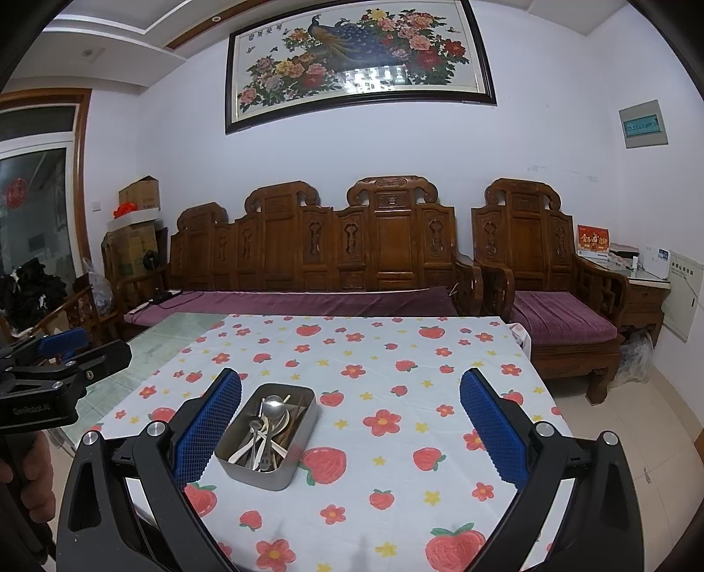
Less than 75 centimetres from the camera: is that where pixel 422,492 is? Return JSON. -> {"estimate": true}
What's the distance from my viewpoint to pixel 275,340 (centimeters)? Round it. Return JSON. -> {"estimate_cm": 81}
What is the distance between the camera and pixel 223,204 (centimeters)? Round it. Return JSON. -> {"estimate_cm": 174}
Depth to pixel 482,181, please. (Unit: centimeters) Round it. Return JSON. -> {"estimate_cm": 135}
